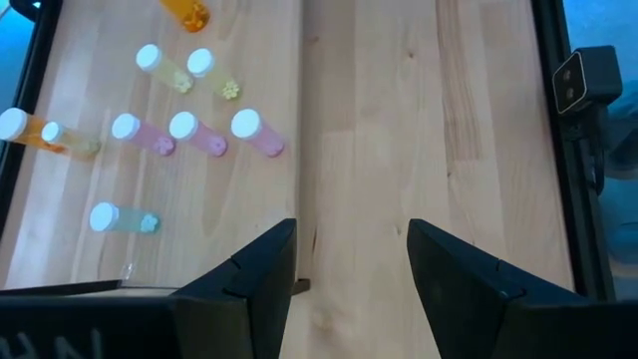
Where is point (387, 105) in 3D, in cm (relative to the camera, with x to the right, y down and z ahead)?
(7.3, -8.6, 35.8)

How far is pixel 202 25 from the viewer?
1.305ft

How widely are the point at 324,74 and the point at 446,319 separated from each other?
350 mm

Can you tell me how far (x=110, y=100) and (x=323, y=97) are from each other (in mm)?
333

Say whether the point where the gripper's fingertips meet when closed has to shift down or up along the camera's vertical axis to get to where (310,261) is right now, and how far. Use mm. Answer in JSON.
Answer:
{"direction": "down", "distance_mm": 64}

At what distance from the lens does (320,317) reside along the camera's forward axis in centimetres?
32.2

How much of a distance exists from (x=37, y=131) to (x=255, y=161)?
340 mm

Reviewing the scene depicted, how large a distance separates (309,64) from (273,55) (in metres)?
0.054

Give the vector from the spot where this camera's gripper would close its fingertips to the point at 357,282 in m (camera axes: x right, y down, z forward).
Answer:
(0.025, 0.081, 0.211)

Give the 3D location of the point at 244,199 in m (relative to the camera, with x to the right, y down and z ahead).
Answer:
(-0.078, 0.018, 0.327)

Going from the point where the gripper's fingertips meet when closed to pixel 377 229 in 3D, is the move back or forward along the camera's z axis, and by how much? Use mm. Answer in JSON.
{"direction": "forward", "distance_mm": 219}

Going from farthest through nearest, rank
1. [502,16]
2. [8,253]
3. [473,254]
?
[8,253], [502,16], [473,254]

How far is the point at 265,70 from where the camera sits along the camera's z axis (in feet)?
1.176

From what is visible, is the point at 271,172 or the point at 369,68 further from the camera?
the point at 369,68

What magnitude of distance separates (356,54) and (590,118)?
0.240 metres

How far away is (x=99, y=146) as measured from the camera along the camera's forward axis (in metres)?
0.460

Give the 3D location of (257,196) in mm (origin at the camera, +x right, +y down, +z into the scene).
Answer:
(-64, 15, 324)

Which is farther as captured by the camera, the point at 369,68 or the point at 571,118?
the point at 369,68

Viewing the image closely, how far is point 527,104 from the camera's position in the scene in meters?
0.321

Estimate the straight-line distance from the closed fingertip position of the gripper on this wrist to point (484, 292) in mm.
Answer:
51

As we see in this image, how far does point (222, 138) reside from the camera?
1.137 feet

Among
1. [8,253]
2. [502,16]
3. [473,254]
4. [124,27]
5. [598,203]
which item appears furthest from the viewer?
[124,27]

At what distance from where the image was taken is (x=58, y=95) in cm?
51.2

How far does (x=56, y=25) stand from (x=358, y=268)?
0.661m

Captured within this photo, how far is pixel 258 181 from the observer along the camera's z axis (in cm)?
32.7

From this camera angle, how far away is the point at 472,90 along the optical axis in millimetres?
338
